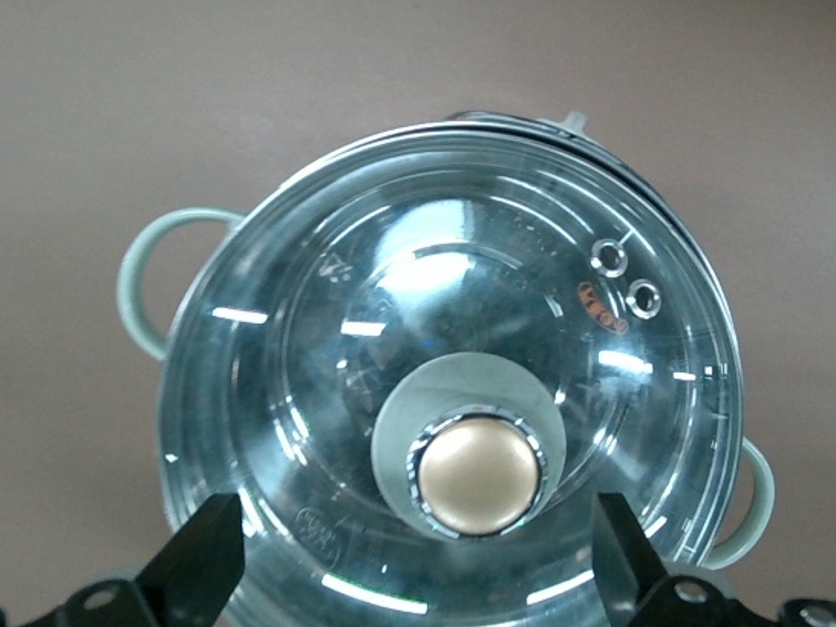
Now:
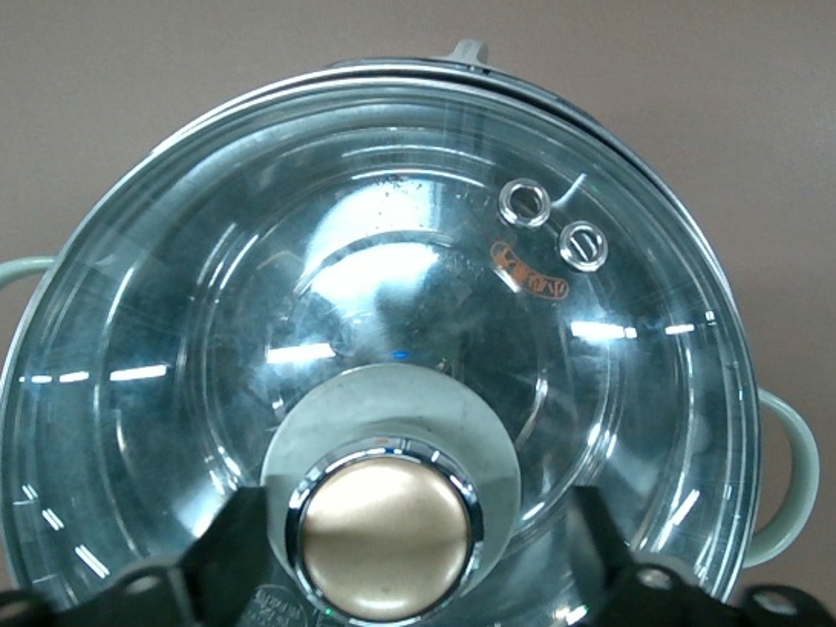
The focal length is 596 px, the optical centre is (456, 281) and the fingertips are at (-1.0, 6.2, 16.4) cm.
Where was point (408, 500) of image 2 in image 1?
[499, 452]
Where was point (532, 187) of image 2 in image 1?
[616, 247]
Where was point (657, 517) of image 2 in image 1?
[644, 513]
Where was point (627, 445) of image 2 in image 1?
[625, 450]
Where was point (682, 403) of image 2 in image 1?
[678, 431]
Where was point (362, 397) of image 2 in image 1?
[467, 374]
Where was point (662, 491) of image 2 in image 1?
[650, 492]
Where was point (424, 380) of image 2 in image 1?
[513, 372]
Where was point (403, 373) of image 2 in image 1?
[499, 363]
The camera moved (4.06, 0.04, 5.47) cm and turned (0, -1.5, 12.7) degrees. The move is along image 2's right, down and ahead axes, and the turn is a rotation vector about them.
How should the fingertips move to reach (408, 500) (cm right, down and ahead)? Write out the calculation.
Same point in image 1: (499, 452)
Lens distortion: small
Without the rotation = (499, 452) rotated by (0, 1.5, -12.7) degrees = (551, 437)
Disparity in x = 551 - 408 = 143 px
Pixels from centre = 551 - 456 = 95 px
Depth = (focal length * move right - pixels from centre * move ahead) / disparity = (596 * 4.06 - 95 * 5.47) / 143 = (2419.76 - 519.65) / 143 = 1900.11 / 143 = 13.3 cm
Right of the camera = (x - centre x) * depth / focal length = (408 - 456) * 13.3 / 596 = -1.1 cm
Down from the camera = (y - centre y) * depth / focal length = (500 - 281) * 13.3 / 596 = 4.9 cm
From the fingertips = (right, down, depth) - fingertips = (-1.1, 4.9, 13.3) - (-1.0, 6.2, 16.4) = (-0.1, -1.3, -3.1) cm
Would closing now pinch that exact spot? maybe
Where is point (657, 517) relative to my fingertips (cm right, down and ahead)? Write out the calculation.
Same point in image 1: (644, 513)
Lens distortion: small
Without the rotation = (644, 513) rotated by (0, 1.5, -12.7) degrees = (708, 466)
Disparity in x = 708 - 657 = 51 px
Pixels from centre = 708 - 456 = 252 px
Depth = (focal length * move right - pixels from centre * move ahead) / disparity = (596 * 4.06 - 252 * 5.47) / 51 = (2419.76 - 1378.44) / 51 = 1041.32 / 51 = 20.4 cm
Right of the camera ~ 7.0 cm
Down from the camera ~ 8.2 cm
From the fingertips = (right, down, depth) - fingertips = (7.0, 8.2, 20.4) - (-1.0, 6.2, 16.4) = (8.0, 2.0, 4.0) cm
Would closing now pinch that exact spot? no
